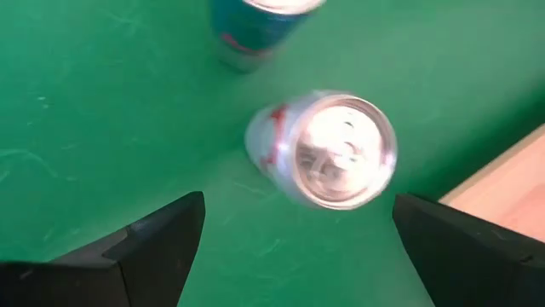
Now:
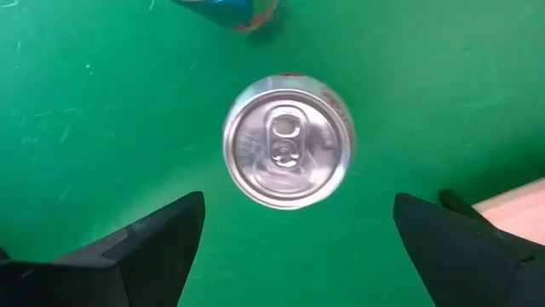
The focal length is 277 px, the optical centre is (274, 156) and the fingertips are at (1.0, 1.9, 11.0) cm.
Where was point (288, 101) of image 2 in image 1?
[342, 107]
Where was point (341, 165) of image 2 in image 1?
[388, 165]
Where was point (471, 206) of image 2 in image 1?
[438, 201]
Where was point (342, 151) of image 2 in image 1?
[389, 151]
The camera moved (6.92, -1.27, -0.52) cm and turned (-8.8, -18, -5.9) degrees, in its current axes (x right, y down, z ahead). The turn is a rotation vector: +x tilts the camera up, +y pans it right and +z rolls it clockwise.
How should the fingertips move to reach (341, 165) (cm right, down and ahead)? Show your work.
Match in image 1: (388, 165)
Lens distortion: small
With the camera's turn undone = (388, 165) rotated by (8.8, 18, 5.9) degrees = (511, 139)
Disparity in x = 511 − 341 = 170 px
Pixels from centre = 511 − 274 = 237 px
Depth = (focal length × move right − pixels from centre × move ahead) / disparity = (277 × 6.92 − 237 × (-0.52)) / 170 = (1916.84 − (-123.24)) / 170 = 2040.08 / 170 = 12.0 cm
Right of the camera = (x − centre x) × depth / focal length = (341 − 274) × 12.0 / 277 = 2.9 cm
Down from the camera = (y − centre y) × depth / focal length = (165 − 156) × 12.0 / 277 = 0.4 cm
From the fingertips = (right, down, depth) − fingertips = (2.9, 0.4, 12.0) − (1.0, 1.9, 11.0) = (1.9, -1.5, 1.0) cm
Between the fingers? maybe
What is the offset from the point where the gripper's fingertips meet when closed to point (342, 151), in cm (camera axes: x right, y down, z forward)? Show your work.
Match in image 1: (389, 151)
Lens distortion: small
With the camera's turn undone = (389, 151) rotated by (8.8, 18, 5.9) degrees = (516, 122)
Disparity in x = 516 − 342 = 174 px
Pixels from centre = 516 − 274 = 242 px
Depth = (focal length × move right − pixels from centre × move ahead) / disparity = (277 × 6.92 − 242 × (-0.52)) / 174 = (1916.84 − (-125.84)) / 174 = 2042.68 / 174 = 11.7 cm
Right of the camera = (x − centre x) × depth / focal length = (342 − 274) × 11.7 / 277 = 2.9 cm
Down from the camera = (y − centre y) × depth / focal length = (151 − 156) × 11.7 / 277 = -0.2 cm
From the fingertips = (right, down, depth) − fingertips = (2.9, -0.2, 11.7) − (1.0, 1.9, 11.0) = (1.9, -2.1, 0.7) cm
Between the fingers? no
